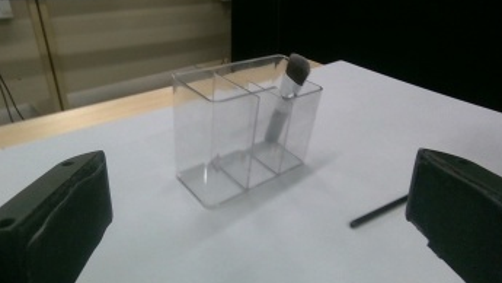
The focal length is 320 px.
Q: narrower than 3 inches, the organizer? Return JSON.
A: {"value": false}
